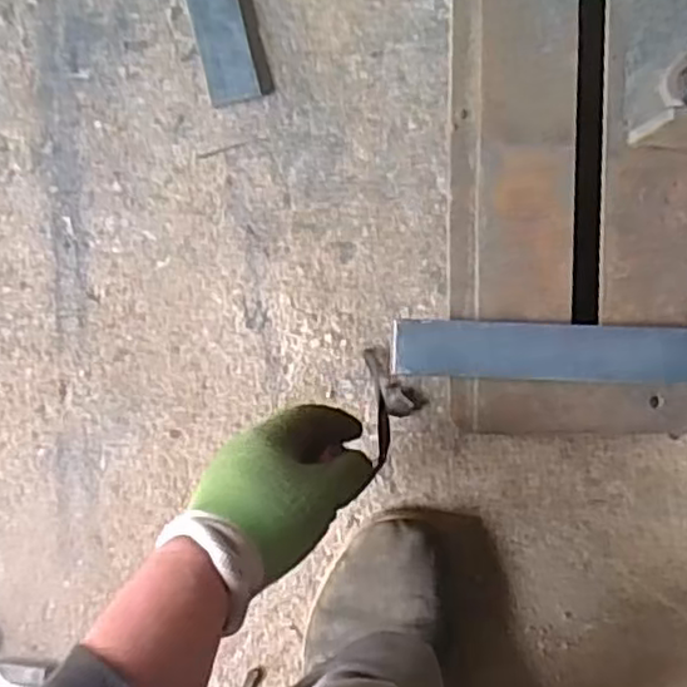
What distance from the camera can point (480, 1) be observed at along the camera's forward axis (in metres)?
0.567

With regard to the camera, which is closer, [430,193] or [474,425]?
[474,425]

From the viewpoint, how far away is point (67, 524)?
64.1cm

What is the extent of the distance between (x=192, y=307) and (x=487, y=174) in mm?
244

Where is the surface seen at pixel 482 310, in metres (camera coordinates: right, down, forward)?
(0.098, -0.023, 0.566)

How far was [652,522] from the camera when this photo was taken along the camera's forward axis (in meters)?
0.614

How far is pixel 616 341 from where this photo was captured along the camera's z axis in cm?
56.2

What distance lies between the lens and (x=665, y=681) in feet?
1.994

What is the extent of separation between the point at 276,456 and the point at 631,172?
316 mm

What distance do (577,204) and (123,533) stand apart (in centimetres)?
42.1

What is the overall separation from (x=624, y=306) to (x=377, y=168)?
0.215 metres

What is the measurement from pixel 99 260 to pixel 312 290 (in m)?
0.164

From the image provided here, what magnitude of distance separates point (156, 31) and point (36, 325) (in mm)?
240

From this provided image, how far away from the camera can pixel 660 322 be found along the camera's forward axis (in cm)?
56.2

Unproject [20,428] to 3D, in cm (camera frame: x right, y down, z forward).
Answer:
(-24.7, 6.6, 64.2)

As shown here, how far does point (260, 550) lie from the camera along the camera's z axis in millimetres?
446

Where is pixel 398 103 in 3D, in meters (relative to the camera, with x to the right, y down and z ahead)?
(0.043, -0.183, 0.633)

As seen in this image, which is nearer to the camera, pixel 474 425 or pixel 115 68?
pixel 474 425

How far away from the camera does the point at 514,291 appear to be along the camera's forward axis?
0.564 meters

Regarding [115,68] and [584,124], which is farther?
[115,68]

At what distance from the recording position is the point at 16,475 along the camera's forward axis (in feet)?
2.104
